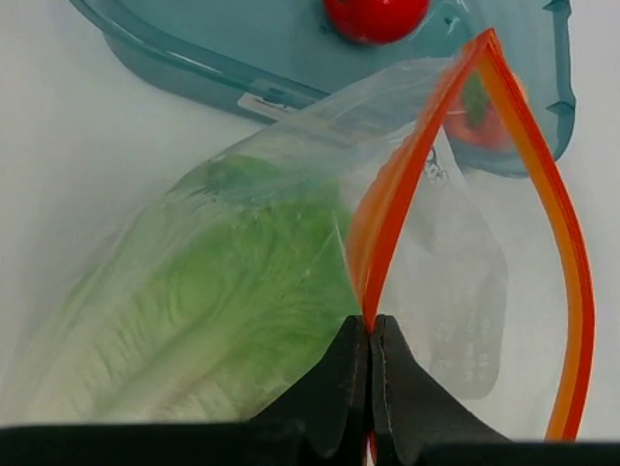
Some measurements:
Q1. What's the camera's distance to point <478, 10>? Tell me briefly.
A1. Maybe 50 centimeters.

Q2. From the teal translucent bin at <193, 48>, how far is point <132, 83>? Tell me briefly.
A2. Estimated: 9 centimeters.

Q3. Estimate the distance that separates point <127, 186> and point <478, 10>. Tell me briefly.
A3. About 35 centimeters.

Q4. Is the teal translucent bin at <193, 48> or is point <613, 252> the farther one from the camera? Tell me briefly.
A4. Point <613, 252> sits farther back.

